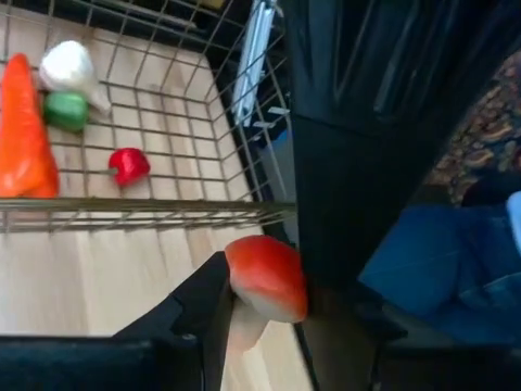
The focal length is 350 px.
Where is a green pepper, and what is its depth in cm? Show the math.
Location: (65, 106)
Opposite edges: (66, 92), (66, 129)
Size in pixels = 129 − 92 = 37 px
Actual size ≈ 3.0 cm
Distance from the camera = focal length × actual size ÷ size in pixels = 350 × 3.0 ÷ 37 = 28.4 cm
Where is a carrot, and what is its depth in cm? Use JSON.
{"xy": [24, 169], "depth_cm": 23.6}
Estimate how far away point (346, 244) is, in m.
0.08
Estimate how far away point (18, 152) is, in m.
0.24
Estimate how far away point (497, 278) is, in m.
0.63
